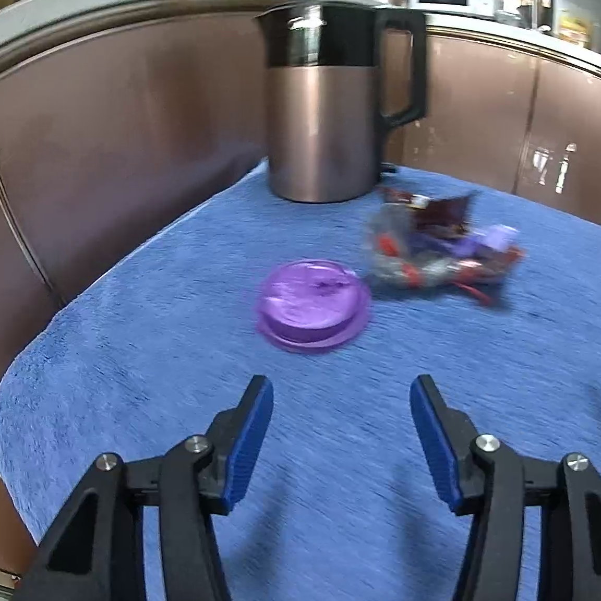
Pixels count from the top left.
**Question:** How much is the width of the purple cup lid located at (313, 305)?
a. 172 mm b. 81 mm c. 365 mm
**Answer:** b.

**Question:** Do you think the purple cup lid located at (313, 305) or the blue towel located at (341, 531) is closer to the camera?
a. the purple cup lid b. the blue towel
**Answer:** b.

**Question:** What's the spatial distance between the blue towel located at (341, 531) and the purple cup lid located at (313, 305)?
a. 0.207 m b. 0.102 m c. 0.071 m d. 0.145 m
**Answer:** d.

